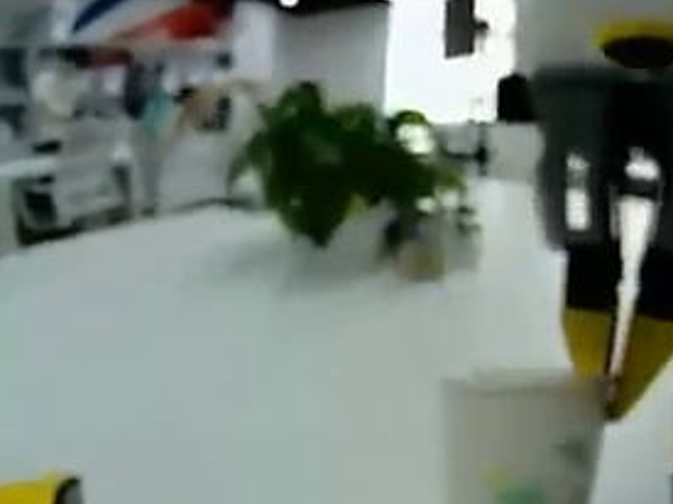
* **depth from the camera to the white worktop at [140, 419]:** 45 cm.
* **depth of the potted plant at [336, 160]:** 76 cm.
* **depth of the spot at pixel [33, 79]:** 424 cm.
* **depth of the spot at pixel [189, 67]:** 549 cm.
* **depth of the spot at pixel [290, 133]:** 78 cm.
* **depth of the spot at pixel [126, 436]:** 42 cm.
